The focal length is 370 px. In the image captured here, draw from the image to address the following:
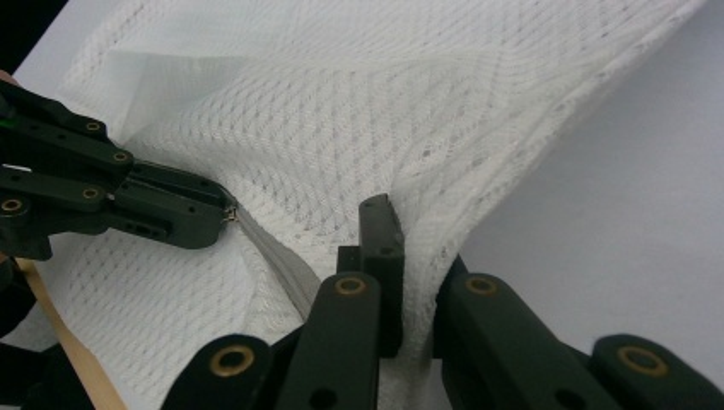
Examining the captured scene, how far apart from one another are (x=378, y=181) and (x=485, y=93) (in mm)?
48

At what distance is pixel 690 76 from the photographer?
118mm

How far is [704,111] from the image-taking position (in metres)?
0.113

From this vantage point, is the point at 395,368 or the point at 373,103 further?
the point at 373,103

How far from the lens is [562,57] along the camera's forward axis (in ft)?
0.393

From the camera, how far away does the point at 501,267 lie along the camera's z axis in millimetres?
124

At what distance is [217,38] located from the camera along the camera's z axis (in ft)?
0.790

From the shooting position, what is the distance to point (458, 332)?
65 mm

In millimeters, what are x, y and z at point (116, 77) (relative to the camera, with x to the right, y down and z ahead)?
(-182, -95, 275)

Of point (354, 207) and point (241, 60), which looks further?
point (241, 60)

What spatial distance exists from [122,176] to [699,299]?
20.6 cm

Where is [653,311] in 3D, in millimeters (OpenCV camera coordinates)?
(82, 30, 103)

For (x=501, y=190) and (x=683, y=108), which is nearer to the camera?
(x=501, y=190)

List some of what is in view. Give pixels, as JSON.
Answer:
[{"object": "white mesh laundry bag", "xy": [359, 146]}]

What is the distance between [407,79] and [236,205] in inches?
3.67

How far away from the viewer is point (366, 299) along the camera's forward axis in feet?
0.218

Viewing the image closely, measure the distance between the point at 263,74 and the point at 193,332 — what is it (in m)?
0.124

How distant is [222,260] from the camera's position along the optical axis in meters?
0.168
